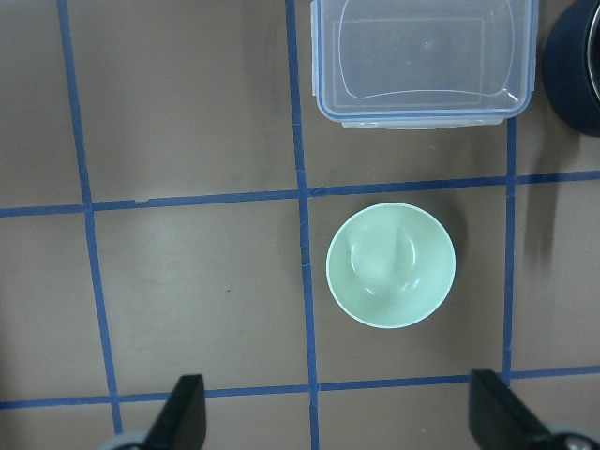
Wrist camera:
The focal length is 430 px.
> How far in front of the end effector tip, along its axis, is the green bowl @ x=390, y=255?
Around 34.4cm to go.
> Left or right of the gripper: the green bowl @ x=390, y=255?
Should be right.
